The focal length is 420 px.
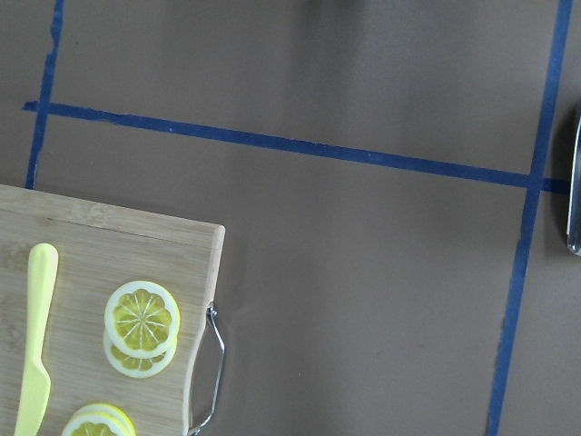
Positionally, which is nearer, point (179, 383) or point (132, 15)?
point (179, 383)

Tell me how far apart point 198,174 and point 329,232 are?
11.7 centimetres

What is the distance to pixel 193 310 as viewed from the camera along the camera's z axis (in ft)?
1.069

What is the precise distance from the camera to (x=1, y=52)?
0.358m

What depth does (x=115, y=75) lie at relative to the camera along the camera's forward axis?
349 mm

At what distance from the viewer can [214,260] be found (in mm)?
328

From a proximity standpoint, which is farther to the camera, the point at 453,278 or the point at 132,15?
the point at 132,15

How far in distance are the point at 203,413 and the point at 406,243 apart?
0.213 m

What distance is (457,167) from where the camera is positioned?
1.067 ft

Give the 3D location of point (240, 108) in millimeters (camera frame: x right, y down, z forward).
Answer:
(-42, -88, 340)

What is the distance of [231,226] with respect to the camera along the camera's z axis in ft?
1.118

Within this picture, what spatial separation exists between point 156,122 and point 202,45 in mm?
73

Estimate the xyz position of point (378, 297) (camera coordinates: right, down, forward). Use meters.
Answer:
(0.068, 0.064, 0.331)

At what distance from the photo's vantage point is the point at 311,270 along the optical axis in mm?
335

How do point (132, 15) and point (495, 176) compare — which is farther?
point (132, 15)

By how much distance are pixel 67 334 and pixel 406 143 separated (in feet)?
1.008

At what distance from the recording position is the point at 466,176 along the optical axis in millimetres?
325

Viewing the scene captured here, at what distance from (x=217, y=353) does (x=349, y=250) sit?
13.5 centimetres

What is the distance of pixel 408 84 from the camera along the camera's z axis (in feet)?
1.077

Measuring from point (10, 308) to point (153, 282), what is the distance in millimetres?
122

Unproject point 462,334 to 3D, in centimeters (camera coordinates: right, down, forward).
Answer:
(13.2, 9.2, 32.5)
